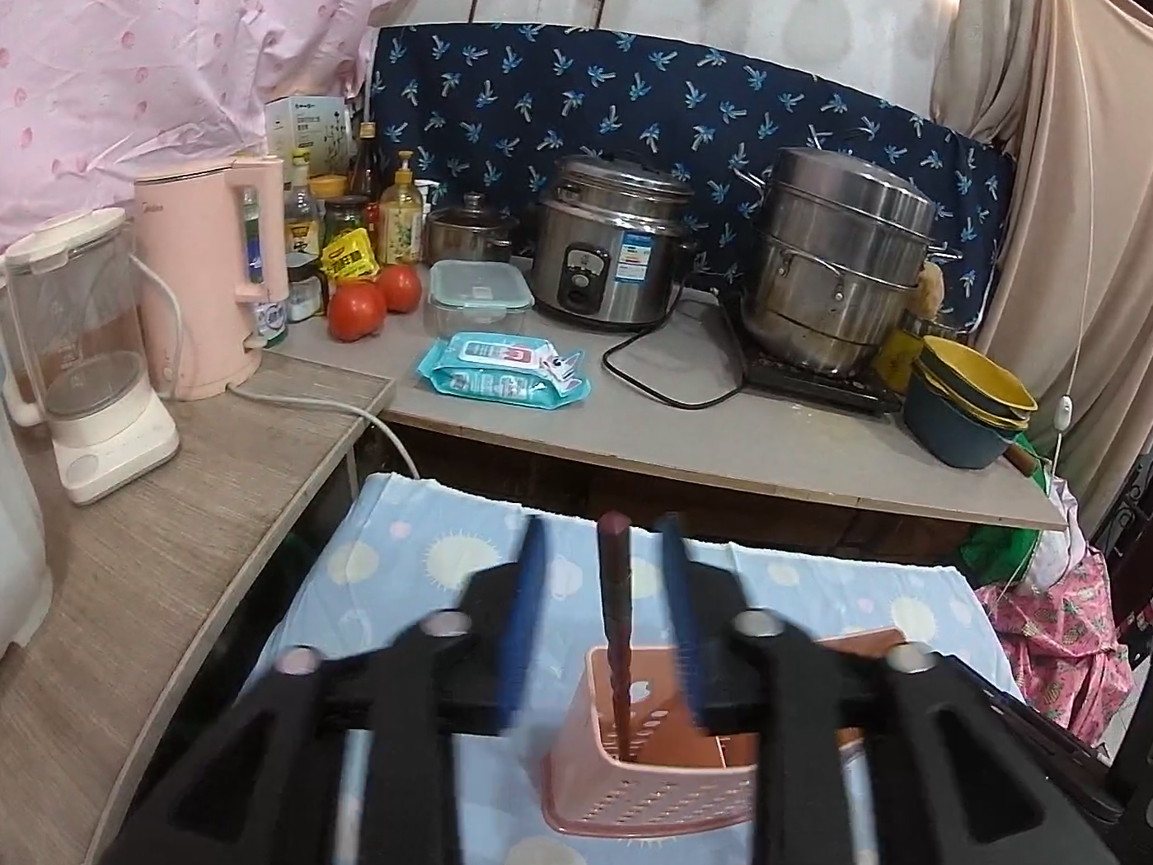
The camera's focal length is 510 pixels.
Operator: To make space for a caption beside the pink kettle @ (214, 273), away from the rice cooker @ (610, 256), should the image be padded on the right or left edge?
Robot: left
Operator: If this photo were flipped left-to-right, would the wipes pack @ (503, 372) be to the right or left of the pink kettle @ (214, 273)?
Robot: left
